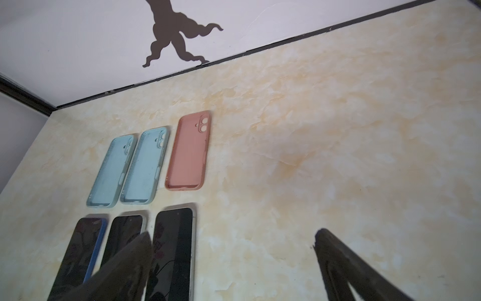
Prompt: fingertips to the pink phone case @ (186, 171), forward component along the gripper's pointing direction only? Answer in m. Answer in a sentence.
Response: The forward offset of the pink phone case @ (186, 171) from the gripper's fingertips along the approach axis is 0.193 meters.

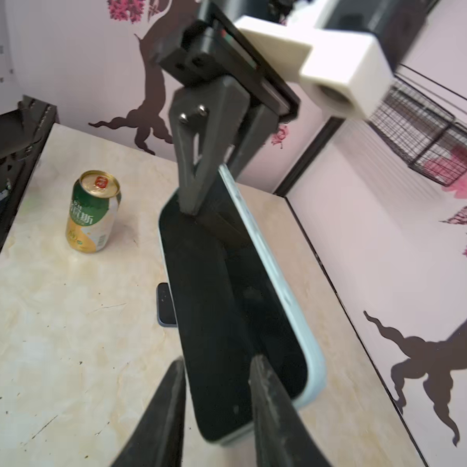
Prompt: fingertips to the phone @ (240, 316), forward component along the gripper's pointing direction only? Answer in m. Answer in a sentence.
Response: The forward offset of the phone @ (240, 316) from the gripper's fingertips along the approach axis is 0.032 meters.

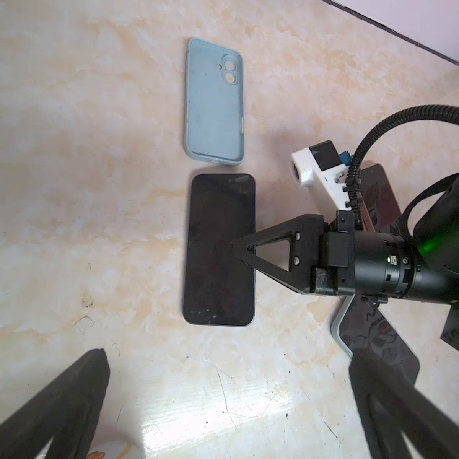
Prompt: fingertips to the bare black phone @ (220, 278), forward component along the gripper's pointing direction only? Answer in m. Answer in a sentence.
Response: The forward offset of the bare black phone @ (220, 278) from the gripper's fingertips along the approach axis is 0.156 meters.

